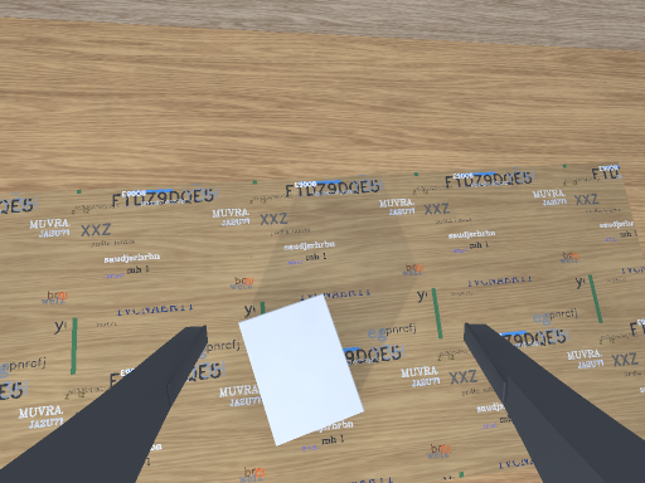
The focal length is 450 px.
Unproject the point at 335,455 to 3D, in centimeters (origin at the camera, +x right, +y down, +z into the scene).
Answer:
(1.1, 17.2, 36.1)

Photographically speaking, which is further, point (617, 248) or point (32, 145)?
point (617, 248)

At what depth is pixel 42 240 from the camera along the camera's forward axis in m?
0.38

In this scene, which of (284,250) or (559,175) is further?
(559,175)

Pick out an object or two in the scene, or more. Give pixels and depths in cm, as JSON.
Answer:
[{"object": "box", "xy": [300, 369], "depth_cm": 32.7}]

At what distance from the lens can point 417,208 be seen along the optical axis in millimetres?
418

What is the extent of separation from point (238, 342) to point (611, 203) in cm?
37.8

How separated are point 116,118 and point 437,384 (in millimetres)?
371

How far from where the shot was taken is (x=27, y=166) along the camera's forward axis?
1.286 feet

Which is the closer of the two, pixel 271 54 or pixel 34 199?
pixel 34 199

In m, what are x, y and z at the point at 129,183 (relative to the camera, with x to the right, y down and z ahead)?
(-0.171, -0.052, 0.397)

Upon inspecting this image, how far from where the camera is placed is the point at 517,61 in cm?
46.8

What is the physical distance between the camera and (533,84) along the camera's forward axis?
46.3 cm

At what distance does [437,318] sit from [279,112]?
0.24 metres

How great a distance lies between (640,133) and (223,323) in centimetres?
45.5

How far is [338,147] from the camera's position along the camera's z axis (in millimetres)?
425

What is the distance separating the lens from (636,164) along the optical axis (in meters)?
0.45

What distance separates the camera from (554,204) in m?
0.43
